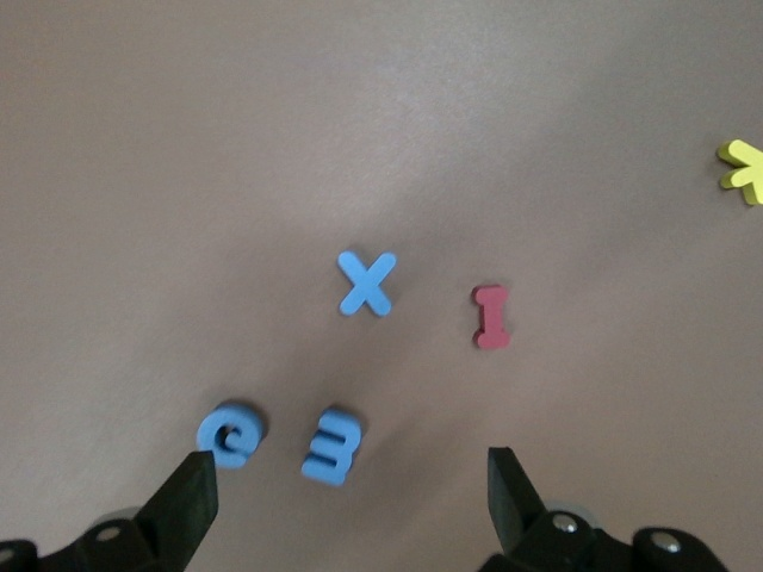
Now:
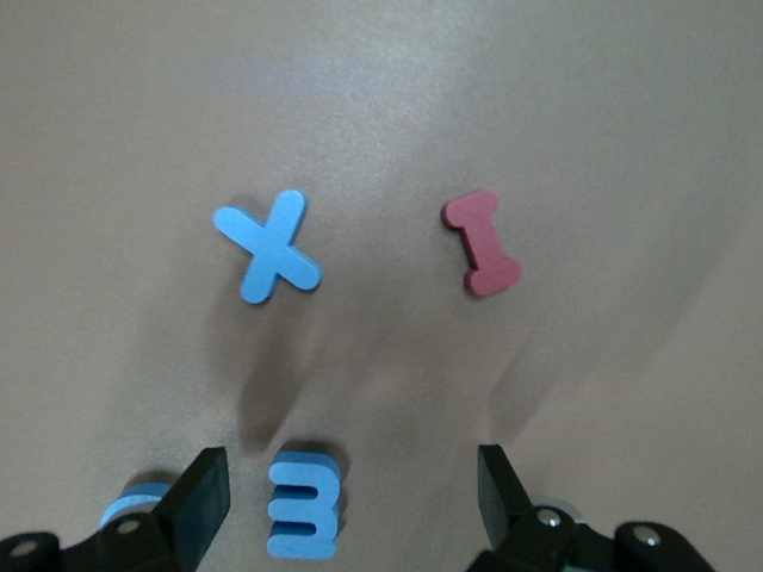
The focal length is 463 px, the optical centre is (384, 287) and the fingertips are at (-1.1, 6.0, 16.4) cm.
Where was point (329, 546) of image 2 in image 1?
[342, 477]
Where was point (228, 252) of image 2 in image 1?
[339, 279]
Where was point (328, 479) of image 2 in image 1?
[354, 434]
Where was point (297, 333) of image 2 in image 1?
[364, 338]
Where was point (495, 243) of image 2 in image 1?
[499, 319]
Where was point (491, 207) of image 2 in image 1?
[504, 298]
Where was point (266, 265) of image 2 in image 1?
[360, 293]
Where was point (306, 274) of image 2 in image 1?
[383, 306]
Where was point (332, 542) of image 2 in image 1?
[344, 475]
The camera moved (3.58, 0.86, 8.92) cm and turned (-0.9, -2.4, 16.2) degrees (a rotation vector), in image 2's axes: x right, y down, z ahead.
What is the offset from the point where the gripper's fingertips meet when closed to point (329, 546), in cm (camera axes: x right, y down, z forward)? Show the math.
Match in image 1: (342, 477)
Lens distortion: small
Corrected for the turn = (342, 477) rotated by (0.9, 2.4, -16.2) degrees = (415, 470)
Disparity in x = 415 - 329 = 86 px
Pixels from centre = 415 - 384 = 31 px
Depth = (focal length * move right - pixels from centre * move ahead) / disparity = (463 * 3.58 - 31 * 8.92) / 86 = (1657.54 - 276.52) / 86 = 1381.02 / 86 = 16.1 cm
Right of the camera = (x - centre x) * depth / focal length = (329 - 384) * 16.1 / 463 = -1.9 cm
Down from the camera = (y - centre y) * depth / focal length = (546 - 287) * 16.1 / 463 = 9.0 cm
From the fingertips = (right, down, depth) - fingertips = (-1.9, 9.0, 16.1) - (-1.1, 6.0, 16.4) = (-0.8, 3.0, -0.3) cm
Would the fingertips close on that exact spot? no
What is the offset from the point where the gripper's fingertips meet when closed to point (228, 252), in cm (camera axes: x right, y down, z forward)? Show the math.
Match in image 1: (339, 279)
Lens distortion: small
Corrected for the turn = (339, 279) rotated by (0.9, 2.4, -16.2) degrees = (357, 282)
Disparity in x = 357 - 228 = 129 px
Pixels from centre = 357 - 384 = -27 px
Depth = (focal length * move right - pixels from centre * move ahead) / disparity = (463 * 3.58 - (-27) * 8.92) / 129 = (1657.54 - (-240.84)) / 129 = 1898.38 / 129 = 14.7 cm
Right of the camera = (x - centre x) * depth / focal length = (228 - 384) * 14.7 / 463 = -5.0 cm
Down from the camera = (y - centre y) * depth / focal length = (252 - 287) * 14.7 / 463 = -1.1 cm
From the fingertips = (right, down, depth) - fingertips = (-5.0, -1.1, 14.7) - (-1.1, 6.0, 16.4) = (-3.9, -7.1, -1.7) cm
Would the fingertips close on that exact spot? no
